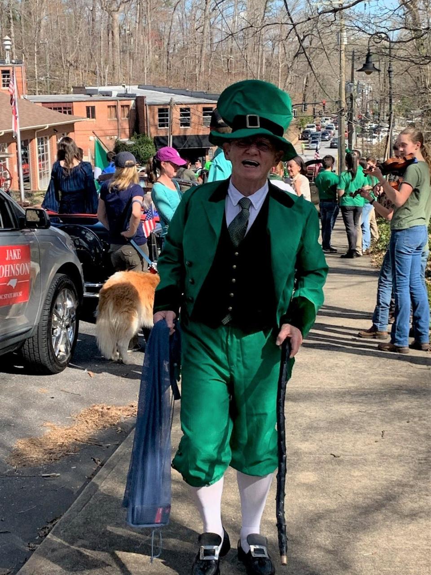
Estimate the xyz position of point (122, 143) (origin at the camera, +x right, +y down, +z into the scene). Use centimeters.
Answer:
(-667, -1028, 5481)

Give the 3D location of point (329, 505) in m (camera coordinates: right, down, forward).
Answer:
(0.58, 1.11, 3.91)

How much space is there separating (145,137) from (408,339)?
5354cm

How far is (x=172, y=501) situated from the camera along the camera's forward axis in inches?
155

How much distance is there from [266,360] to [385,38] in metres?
8.43

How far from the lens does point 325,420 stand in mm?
5176

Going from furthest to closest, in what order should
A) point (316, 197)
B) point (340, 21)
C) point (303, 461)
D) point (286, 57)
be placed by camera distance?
point (316, 197), point (286, 57), point (340, 21), point (303, 461)

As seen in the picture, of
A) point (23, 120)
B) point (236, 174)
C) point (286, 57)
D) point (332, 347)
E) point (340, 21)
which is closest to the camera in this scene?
point (236, 174)

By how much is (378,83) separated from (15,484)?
28.0 m

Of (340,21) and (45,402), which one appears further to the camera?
(340,21)

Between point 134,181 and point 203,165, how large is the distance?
37.0 metres

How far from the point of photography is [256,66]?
60.6 m

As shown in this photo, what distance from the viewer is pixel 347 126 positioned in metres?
38.3

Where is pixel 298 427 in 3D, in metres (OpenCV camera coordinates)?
(0.54, 0.92, 5.03)

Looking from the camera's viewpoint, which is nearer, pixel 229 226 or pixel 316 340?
pixel 229 226

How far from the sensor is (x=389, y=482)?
4168 millimetres

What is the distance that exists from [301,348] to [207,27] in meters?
17.8

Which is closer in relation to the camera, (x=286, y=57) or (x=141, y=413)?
(x=141, y=413)

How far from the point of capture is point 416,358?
6.73 m

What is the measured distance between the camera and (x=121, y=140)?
2287 inches

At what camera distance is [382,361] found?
6672mm

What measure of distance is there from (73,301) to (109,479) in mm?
3104

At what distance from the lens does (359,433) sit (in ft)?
16.2
